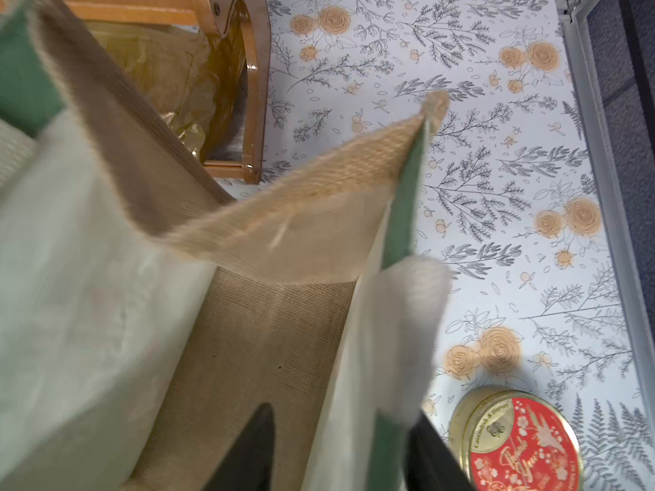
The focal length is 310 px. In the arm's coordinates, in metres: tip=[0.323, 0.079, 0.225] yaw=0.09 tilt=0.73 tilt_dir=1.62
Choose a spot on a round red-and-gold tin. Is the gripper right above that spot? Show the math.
Round red-and-gold tin: pixel (521, 453)
Spot straight below the gripper: (326, 360)
Error right in the picture ≈ 0.164 m
Error up in the picture ≈ -0.065 m
Picture right, in the arm's axes = (cos(yaw), sin(yaw)) = (cos(0.09), sin(0.09)) = (0.996, 0.090)
Picture up, in the arm's axes = (-sin(yaw), cos(yaw)) = (-0.090, 0.996)
Move = error right · picture right + error up · picture up = 0.164 · (0.996, 0.090) + (-0.065) · (-0.090, 0.996) = (0.169, -0.050) m
Goal = tip + move = (0.323, 0.079) + (0.169, -0.050) = (0.492, 0.029) m
Length of the move = √(0.169² + (-0.050)²) = 0.176 m
Lined up (within 0.02 m)? 0.176 ≥ 0.02, so no
